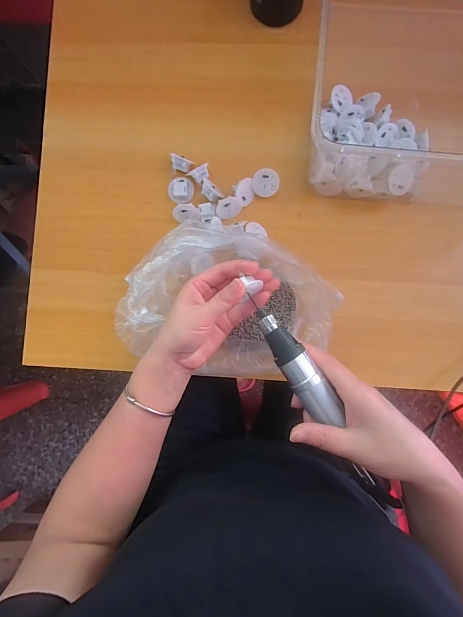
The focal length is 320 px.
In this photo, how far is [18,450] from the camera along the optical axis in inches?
37.51

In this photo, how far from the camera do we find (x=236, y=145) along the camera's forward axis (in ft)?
1.40

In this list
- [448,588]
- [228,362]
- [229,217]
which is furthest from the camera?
[229,217]

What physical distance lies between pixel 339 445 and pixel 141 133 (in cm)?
44.5

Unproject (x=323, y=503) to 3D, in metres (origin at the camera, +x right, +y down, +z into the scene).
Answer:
(0.073, 0.155, 0.253)

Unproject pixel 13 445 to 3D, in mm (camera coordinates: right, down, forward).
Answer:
(-655, 412, 955)

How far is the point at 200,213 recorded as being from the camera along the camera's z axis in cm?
39.2

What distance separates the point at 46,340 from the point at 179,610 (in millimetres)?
329

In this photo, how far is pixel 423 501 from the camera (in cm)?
27.6

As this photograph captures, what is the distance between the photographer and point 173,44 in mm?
444

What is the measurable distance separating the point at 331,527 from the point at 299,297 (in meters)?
0.23

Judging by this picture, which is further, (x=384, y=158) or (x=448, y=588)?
(x=384, y=158)

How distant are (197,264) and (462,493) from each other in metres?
0.33

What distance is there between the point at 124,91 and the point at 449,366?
56.0 centimetres

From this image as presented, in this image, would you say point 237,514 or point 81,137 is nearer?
point 237,514

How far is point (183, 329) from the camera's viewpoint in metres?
0.30

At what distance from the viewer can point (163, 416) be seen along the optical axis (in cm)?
32.5

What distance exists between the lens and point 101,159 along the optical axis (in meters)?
0.42

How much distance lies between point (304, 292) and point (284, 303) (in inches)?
1.09

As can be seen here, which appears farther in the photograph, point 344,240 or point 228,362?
point 344,240

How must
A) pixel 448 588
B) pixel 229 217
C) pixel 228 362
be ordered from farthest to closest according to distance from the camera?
pixel 229 217 > pixel 228 362 > pixel 448 588

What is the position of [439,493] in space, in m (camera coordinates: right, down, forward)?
(0.164, 0.145, 0.250)

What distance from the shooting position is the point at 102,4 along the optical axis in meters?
0.44
